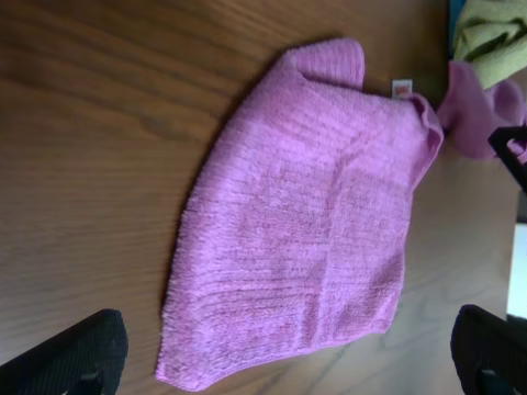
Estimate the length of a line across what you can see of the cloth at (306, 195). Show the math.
Actual span ~ 26.8 cm
Edge pixels: (261, 363), (350, 39)
Span in pixels = sqrt((350 - 261)**2 + (363 - 39)**2) = 336 px
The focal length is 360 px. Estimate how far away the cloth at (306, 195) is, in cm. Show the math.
Depth = focal length * actual span / span in pixels = 360 * 26.8 / 336 = 28.7 cm
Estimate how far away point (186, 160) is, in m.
0.215
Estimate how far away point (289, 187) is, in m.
0.276
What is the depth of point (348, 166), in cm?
31.9
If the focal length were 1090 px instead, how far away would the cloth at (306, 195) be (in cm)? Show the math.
Depth = focal length * actual span / span in pixels = 1090 * 26.8 / 336 = 86.9 cm
